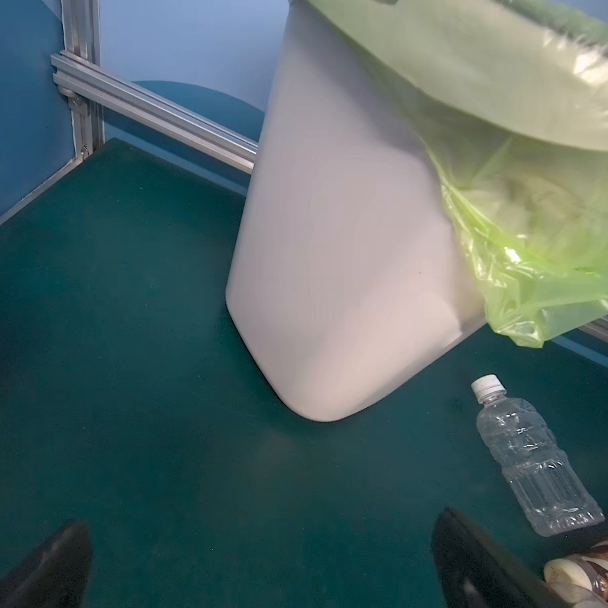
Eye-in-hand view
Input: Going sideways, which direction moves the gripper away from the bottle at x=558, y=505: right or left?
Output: Left
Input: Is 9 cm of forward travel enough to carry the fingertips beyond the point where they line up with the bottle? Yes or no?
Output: No
